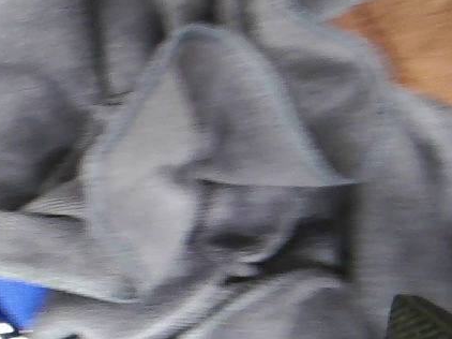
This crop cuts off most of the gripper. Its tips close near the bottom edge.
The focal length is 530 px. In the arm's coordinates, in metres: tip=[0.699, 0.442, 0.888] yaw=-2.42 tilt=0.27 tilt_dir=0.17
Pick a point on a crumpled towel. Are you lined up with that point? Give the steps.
Crumpled towel: pixel (189, 177)
Spot straight below the gripper: (229, 221)
Error right in the picture: about -0.014 m
Error up in the picture: about 0.022 m
Picture right, in the arm's axes = (cos(yaw), sin(yaw)) = (cos(-2.42), sin(-2.42)) = (-0.751, -0.661)
Picture up, in the arm's axes = (-sin(yaw), cos(yaw)) = (0.661, -0.751)
Move = error right * picture right + error up * picture up = -0.014 * (-0.751, -0.661) + 0.022 * (0.661, -0.751) = (0.025, -0.007) m
Goal = tip + move = (0.699, 0.442) + (0.025, -0.007) = (0.724, 0.435) m
Distance to move = sqrt(0.025^2 + (-0.007)^2) = 0.026 m
Lined up (within 0.02 m)? 0.026 >= 0.02, so no
